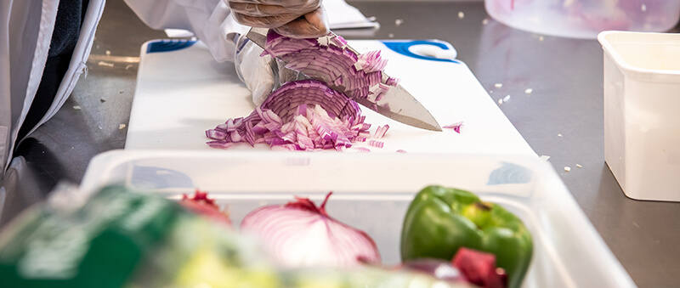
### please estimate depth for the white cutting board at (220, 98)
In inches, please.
36.6

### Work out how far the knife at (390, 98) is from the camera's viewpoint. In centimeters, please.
85.0

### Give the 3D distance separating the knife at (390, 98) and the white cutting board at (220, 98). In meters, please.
0.165

